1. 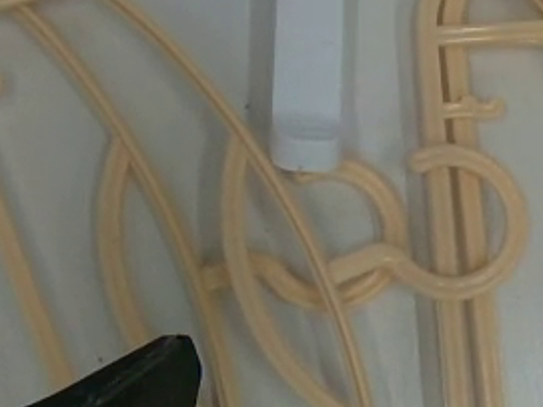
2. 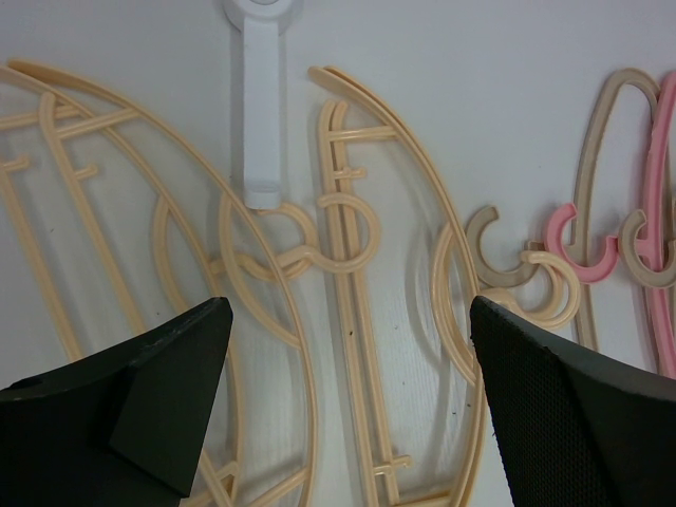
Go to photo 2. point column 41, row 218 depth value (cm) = 30.0
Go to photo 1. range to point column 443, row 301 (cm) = 32.1
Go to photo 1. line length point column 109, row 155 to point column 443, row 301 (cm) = 15.0
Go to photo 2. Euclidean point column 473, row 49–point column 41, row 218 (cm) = 40.4
